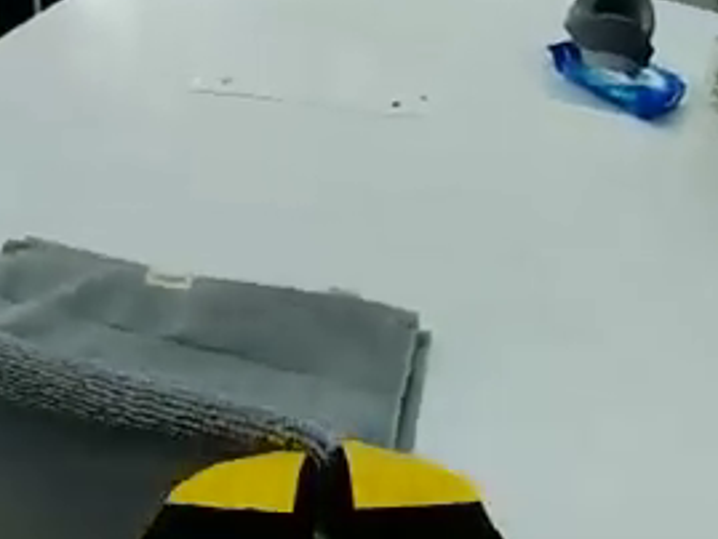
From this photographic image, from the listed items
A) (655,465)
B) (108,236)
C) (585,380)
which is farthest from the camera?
(108,236)

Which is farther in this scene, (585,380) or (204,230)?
(204,230)

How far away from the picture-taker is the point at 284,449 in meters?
0.12

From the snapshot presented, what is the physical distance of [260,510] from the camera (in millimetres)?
88

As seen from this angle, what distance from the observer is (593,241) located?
17.26 inches

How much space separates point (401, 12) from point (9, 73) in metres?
0.59

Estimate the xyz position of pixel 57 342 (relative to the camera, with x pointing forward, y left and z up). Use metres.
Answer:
(0.348, 0.205, -0.056)

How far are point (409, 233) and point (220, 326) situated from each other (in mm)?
165

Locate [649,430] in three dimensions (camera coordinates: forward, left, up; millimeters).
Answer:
(318, -186, -108)

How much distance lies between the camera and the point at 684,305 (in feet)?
1.28

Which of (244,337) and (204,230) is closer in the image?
(244,337)

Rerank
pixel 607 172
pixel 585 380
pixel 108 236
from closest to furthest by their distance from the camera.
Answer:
pixel 585 380 → pixel 108 236 → pixel 607 172

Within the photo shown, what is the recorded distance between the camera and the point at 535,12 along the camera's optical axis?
2.646 feet

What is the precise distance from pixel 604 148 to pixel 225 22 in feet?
1.80

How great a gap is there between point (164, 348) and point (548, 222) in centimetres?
31.5

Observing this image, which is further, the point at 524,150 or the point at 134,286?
the point at 524,150

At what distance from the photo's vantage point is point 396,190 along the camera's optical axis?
0.48 metres

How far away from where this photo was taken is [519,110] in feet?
1.91

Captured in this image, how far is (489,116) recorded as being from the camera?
570 mm

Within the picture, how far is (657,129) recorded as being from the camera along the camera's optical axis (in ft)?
1.85

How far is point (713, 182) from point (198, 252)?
0.51m

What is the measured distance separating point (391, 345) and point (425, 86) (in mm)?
361

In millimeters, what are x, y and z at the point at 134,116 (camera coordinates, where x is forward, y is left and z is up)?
(561, 243, 164)
